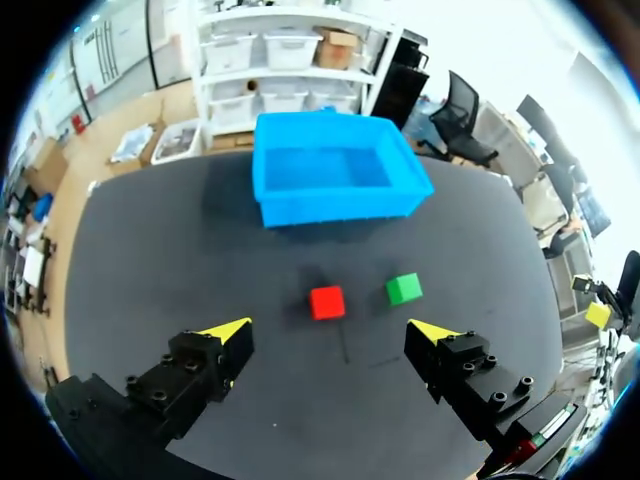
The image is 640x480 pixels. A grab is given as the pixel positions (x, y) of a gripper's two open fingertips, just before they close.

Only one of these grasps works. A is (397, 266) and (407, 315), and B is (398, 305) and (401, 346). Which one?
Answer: A

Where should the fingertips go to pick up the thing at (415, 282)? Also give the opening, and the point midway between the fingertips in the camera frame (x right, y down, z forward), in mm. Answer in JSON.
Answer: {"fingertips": [[374, 274], [425, 303]], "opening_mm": 84, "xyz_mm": [93, 58, 257]}

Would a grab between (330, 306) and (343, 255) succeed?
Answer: No

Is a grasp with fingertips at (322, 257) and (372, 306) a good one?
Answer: No

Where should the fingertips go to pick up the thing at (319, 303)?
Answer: [[300, 307], [346, 302]]

